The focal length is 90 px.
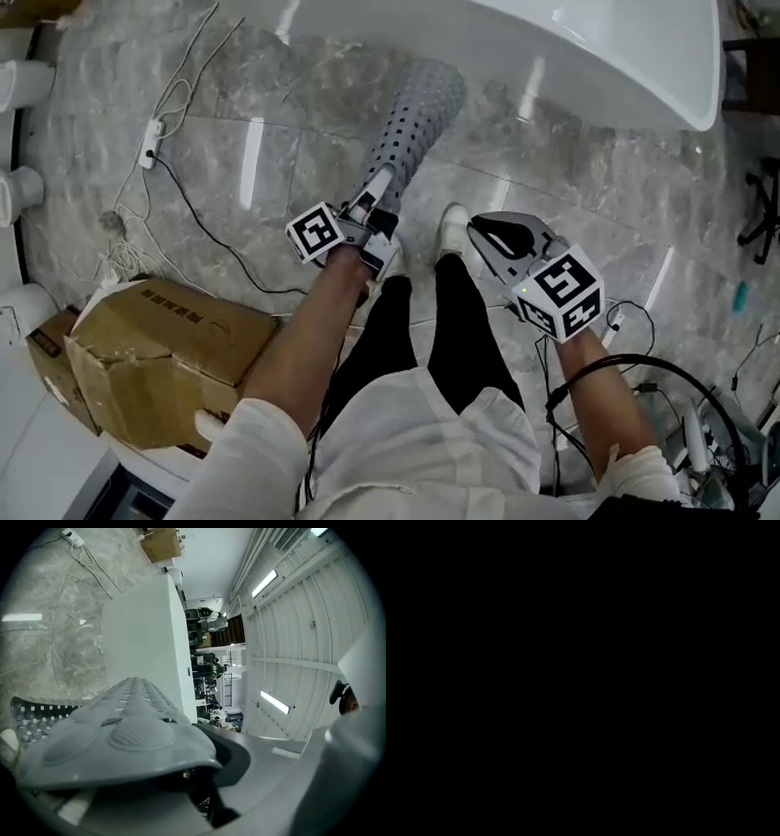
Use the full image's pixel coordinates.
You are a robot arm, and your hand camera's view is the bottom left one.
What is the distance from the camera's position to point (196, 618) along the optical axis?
7.055 feet

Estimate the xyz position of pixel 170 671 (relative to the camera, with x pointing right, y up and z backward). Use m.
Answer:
(-0.117, 0.048, -0.467)

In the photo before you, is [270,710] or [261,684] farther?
[261,684]

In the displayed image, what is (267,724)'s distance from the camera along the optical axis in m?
2.27

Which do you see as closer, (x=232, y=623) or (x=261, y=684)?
(x=261, y=684)

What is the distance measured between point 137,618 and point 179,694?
50.9cm

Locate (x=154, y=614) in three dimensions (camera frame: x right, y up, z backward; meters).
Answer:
(-0.201, 0.355, -0.406)

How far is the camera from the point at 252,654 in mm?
3069

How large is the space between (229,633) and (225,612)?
6.036ft

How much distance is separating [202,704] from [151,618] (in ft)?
3.63

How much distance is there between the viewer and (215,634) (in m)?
4.56

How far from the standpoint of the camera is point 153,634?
1.415 ft

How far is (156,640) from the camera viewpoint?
0.44 meters

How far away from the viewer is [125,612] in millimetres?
413

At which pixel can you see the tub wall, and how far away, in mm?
[142, 642], 446 mm

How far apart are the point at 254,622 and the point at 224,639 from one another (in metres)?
1.77

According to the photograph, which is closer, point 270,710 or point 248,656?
point 270,710

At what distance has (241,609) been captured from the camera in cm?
277.0

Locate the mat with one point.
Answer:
(114,732)
